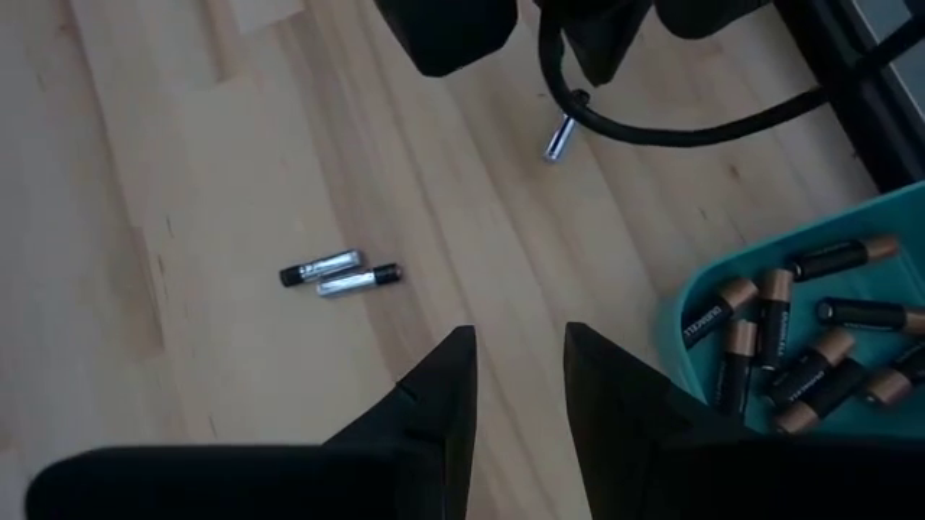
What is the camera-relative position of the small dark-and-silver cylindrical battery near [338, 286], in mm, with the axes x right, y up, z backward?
(-66, -13, -245)
